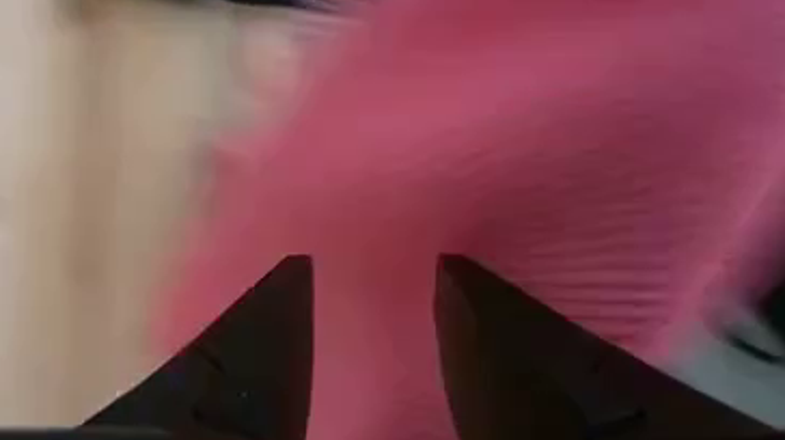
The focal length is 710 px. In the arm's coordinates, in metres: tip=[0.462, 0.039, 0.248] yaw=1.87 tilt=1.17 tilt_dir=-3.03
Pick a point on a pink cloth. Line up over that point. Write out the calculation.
Pink cloth: pixel (566, 106)
Where the gripper would land: below the image
Gap right in the image ≈ 0.024 m
Gap up in the image ≈ 0.027 m
Image right, in the arm's axes = (cos(yaw), sin(yaw)) = (cos(1.87), sin(1.87)) = (-0.295, 0.956)
Image up, in the arm's axes = (-sin(yaw), cos(yaw)) = (-0.956, -0.295)
Move = gap right × image right + gap up × image up = 0.024 × (-0.295, 0.956) + 0.027 × (-0.956, -0.295) = (-0.033, 0.015) m
Goal = tip + move = (0.462, 0.039) + (-0.033, 0.015) = (0.429, 0.054) m
Distance to move = √((-0.033)² + 0.015²) = 0.036 m
Already lined up (within 0.02 m)? 0.036 ≥ 0.02, so no
